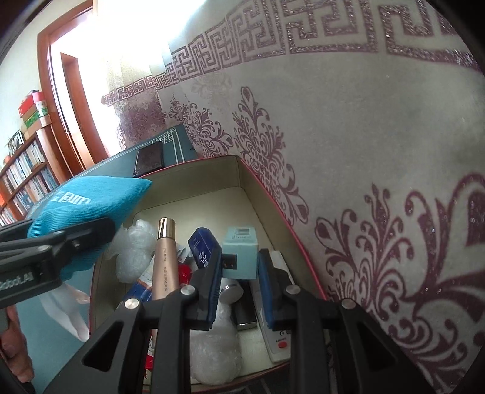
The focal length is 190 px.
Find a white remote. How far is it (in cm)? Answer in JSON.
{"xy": [279, 339], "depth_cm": 11.8}
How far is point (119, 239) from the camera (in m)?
0.172
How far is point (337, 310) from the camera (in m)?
0.064
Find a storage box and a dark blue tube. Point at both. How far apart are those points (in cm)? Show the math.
Storage box: at (236, 170), depth ≈ 26.0 cm
Dark blue tube: at (202, 245), depth ≈ 17.3 cm
Difference in the image plane ≈ 9.5 cm
Depth difference = 26.0 - 17.3 = 8.7 cm
Total distance = √(difference in the image plane² + depth difference²) = √(9.5² + 8.7²) = 12.9 cm
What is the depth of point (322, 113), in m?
0.071
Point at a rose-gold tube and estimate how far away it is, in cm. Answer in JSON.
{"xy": [165, 255], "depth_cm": 15.5}
